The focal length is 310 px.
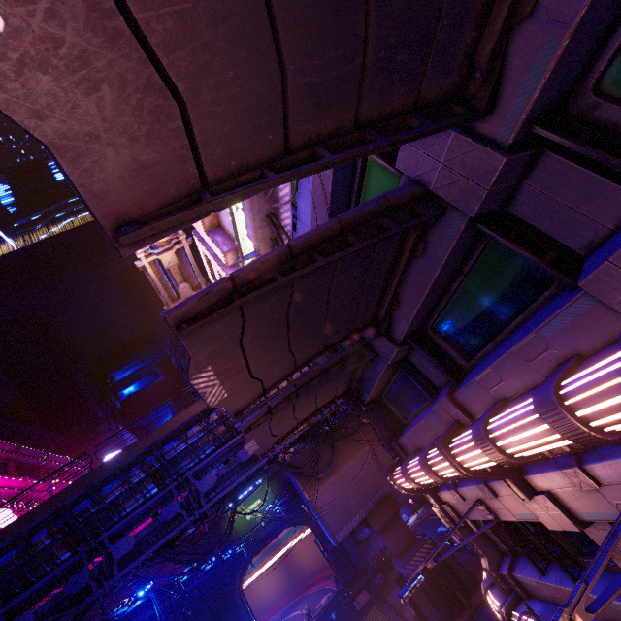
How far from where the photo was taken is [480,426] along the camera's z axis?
5.52 meters

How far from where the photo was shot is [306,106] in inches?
106

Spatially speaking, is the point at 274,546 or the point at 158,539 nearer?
the point at 158,539

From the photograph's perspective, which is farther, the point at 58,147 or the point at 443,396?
the point at 443,396

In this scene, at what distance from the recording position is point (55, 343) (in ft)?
206

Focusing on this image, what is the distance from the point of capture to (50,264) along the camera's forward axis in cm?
5922

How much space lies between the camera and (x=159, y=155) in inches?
86.3

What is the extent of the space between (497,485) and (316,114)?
8.80 meters

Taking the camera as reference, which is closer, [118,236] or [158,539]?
[118,236]

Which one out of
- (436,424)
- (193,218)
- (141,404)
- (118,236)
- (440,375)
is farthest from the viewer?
(141,404)

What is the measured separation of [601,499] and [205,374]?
6.83 m

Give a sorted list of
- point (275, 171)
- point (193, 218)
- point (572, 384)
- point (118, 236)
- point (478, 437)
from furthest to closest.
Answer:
point (478, 437), point (572, 384), point (275, 171), point (193, 218), point (118, 236)

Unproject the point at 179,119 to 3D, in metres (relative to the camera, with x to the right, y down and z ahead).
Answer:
(-0.90, -1.31, 2.13)

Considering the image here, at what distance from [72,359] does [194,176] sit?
81.2 meters

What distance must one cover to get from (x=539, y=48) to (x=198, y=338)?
4748mm

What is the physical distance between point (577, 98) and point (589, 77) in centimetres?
19

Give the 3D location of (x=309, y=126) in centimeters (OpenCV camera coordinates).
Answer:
(-1, -169, 285)

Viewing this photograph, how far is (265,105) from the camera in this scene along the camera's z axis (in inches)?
96.6

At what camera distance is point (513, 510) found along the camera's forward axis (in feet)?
24.5

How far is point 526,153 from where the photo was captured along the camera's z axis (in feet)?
12.2

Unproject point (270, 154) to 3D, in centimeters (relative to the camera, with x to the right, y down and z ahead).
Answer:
(-36, -140, 279)

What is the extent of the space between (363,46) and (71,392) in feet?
253

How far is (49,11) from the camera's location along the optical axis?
4.76 ft
